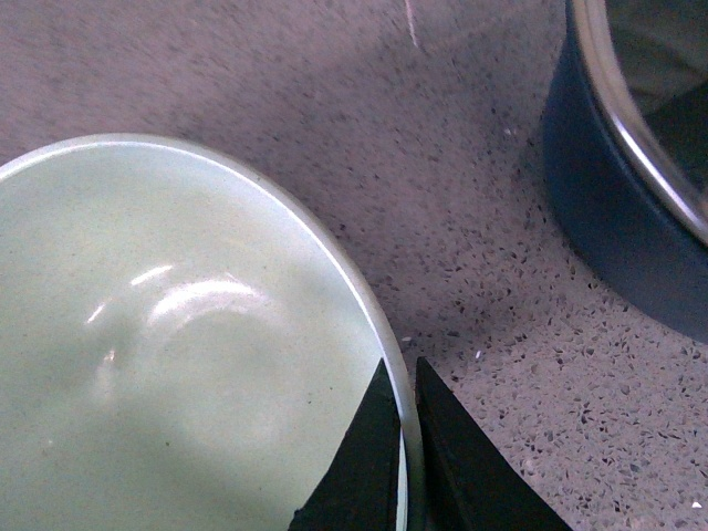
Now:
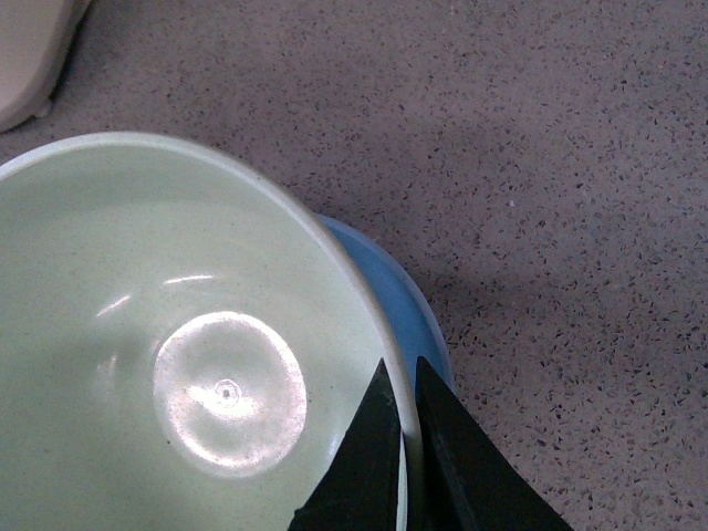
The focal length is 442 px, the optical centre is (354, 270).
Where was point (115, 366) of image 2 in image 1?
moved
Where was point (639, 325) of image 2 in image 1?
hidden
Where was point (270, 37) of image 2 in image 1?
out of view
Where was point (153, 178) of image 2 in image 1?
moved
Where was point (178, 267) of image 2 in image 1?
moved
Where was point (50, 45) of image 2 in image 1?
out of view
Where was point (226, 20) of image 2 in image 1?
out of view
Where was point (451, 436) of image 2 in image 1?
on the gripper
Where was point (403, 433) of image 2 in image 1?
on the gripper
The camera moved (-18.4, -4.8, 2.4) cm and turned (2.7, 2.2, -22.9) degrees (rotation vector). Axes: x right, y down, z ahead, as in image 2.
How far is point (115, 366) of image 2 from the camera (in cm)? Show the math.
In image 1: it moved, so can't triangulate
Estimated depth ≈ 14.3 cm
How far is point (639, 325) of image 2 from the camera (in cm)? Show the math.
In image 1: hidden, so can't triangulate
Estimated depth ≈ 17.9 cm
